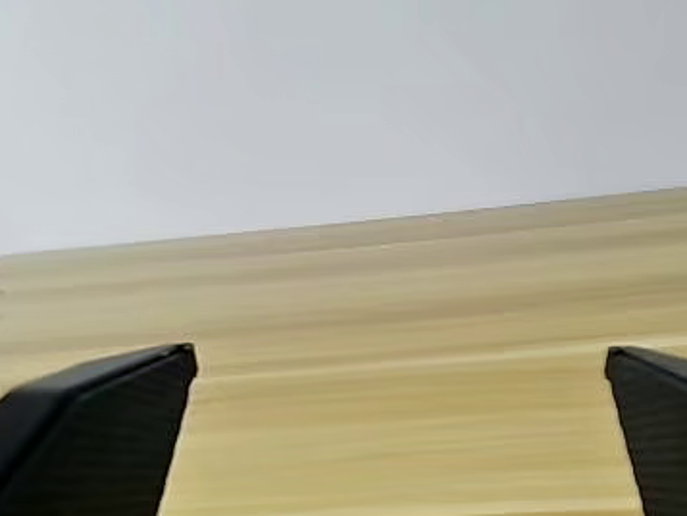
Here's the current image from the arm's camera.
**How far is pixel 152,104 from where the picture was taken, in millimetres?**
approx. 584 mm

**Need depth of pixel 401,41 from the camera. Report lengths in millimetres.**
approx. 538 mm

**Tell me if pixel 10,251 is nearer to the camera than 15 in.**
no

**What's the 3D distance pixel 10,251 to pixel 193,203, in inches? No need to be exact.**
approx. 8 in

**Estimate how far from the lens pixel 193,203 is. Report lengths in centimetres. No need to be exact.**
approx. 61 cm

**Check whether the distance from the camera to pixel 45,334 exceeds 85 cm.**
no

